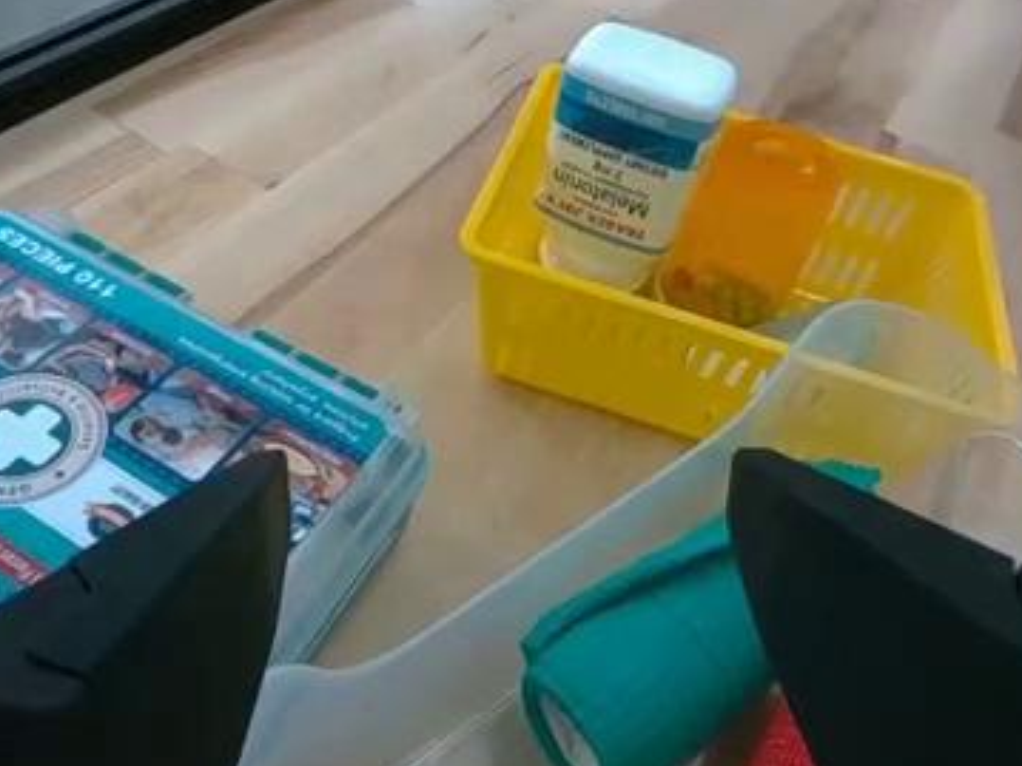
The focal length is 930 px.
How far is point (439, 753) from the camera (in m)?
0.210
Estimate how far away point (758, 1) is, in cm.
50.8
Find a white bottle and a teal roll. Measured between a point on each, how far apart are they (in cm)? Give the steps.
White bottle: at (647, 86), depth ≈ 26.3 cm
Teal roll: at (647, 670), depth ≈ 19.8 cm
Gap across the image ≈ 14.3 cm
Depth gap = 26.3 - 19.8 = 6.5 cm
Straight-line distance = √(gap across the image² + depth gap²) = √(14.3² + 6.5²) = 15.7 cm
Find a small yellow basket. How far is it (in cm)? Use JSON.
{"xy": [636, 357], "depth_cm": 26.0}
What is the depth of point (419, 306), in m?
0.308
